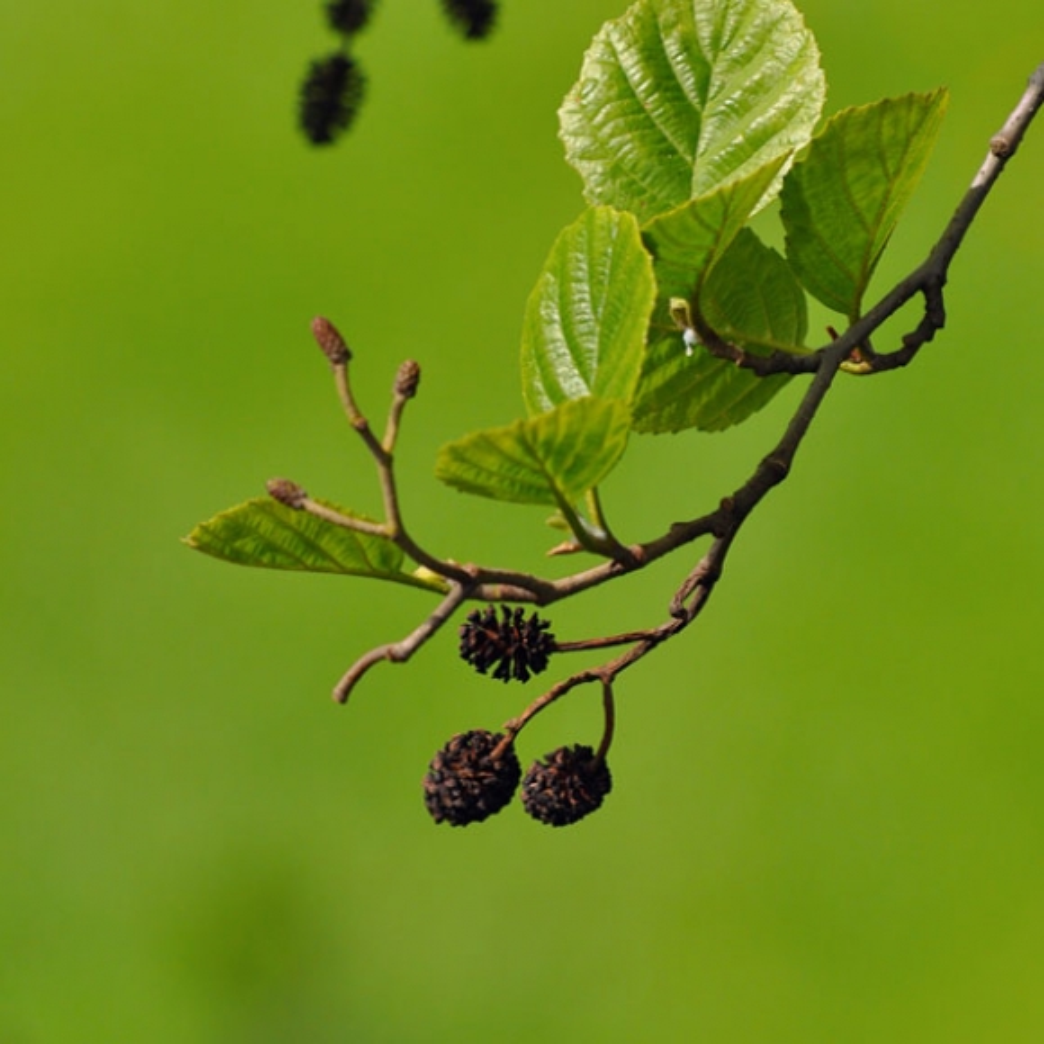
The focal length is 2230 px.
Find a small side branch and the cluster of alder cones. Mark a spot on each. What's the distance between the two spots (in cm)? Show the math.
Small side branch: at (402, 645), depth ≈ 29.1 cm
Cluster of alder cones: at (494, 755), depth ≈ 33.7 cm
Gap across the image ≈ 2.2 cm
Depth gap = 33.7 - 29.1 = 4.6 cm
Distance = √(gap across the image² + depth gap²) = √(2.2² + 4.6²) = 5.1 cm
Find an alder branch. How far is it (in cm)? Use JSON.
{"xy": [692, 530], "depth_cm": 31.9}
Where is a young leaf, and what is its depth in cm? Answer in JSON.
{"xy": [299, 542], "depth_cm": 31.7}
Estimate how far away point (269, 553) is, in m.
0.321
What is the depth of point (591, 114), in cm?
38.0
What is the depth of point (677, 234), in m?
0.332
